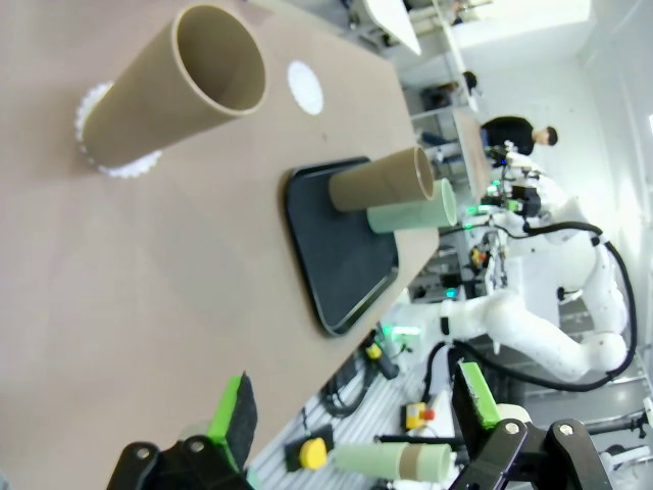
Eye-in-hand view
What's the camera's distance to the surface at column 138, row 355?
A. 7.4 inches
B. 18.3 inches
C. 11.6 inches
C. 11.6 inches
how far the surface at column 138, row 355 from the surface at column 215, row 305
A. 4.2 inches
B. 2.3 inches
A. 4.2 inches
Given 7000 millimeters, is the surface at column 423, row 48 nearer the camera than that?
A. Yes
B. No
A. Yes
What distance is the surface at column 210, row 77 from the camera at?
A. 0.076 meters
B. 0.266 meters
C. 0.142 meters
B. 0.266 meters
